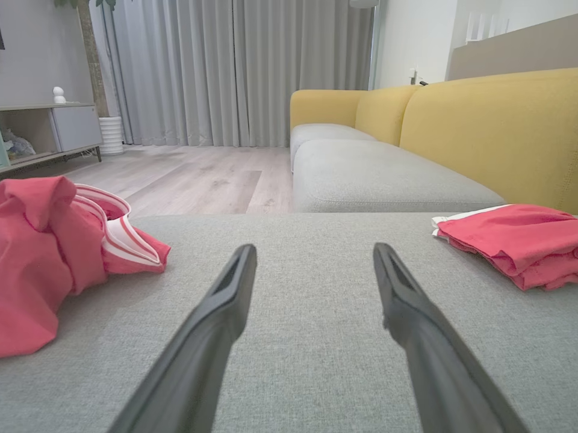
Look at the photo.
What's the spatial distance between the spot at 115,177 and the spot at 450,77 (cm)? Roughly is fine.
238 cm
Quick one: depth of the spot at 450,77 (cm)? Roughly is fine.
170 cm
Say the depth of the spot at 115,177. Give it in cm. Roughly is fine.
227 cm
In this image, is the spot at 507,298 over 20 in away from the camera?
nope
